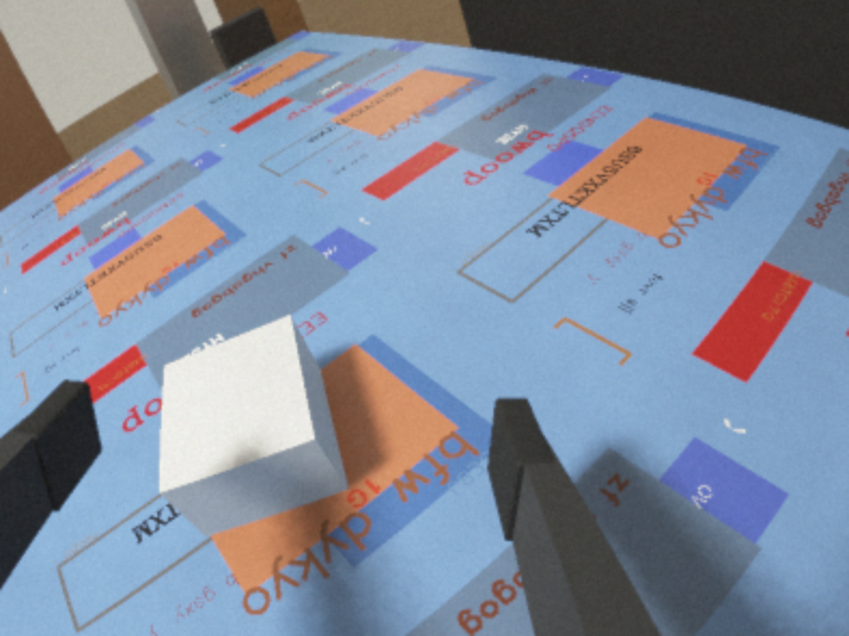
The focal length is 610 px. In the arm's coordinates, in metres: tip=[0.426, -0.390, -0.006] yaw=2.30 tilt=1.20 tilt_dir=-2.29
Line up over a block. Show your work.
Block: pixel (246, 430)
Going straight down, the gripper lands at: (360, 535)
Gap right in the image ~ -0.025 m
Gap up in the image ~ 0.023 m
Image right, in the arm's axes = (cos(yaw), sin(yaw)) = (cos(2.30), sin(2.30)) = (-0.666, 0.746)
Image up, in the arm's axes = (-sin(yaw), cos(yaw)) = (-0.746, -0.666)
Move = gap right * image right + gap up * image up = -0.025 * (-0.666, 0.746) + 0.023 * (-0.746, -0.666) = (-0.001, -0.034) m
Target = tip + move = (0.426, -0.390) + (-0.001, -0.034) = (0.425, -0.424) m
Distance to move = sqrt((-0.001)**2 + (-0.034)**2) = 0.034 m
Lined up already (within 0.02 m)? 0.034 >= 0.02, so no
